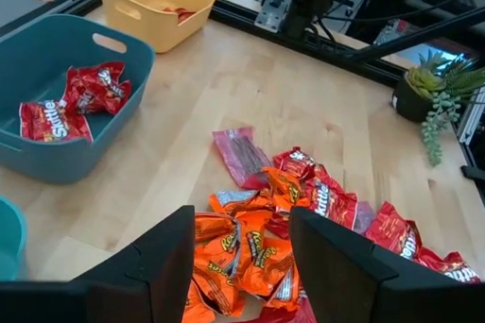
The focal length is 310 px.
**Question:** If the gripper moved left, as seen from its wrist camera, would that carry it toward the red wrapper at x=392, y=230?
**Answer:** No.

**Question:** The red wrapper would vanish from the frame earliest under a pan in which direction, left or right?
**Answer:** Left.

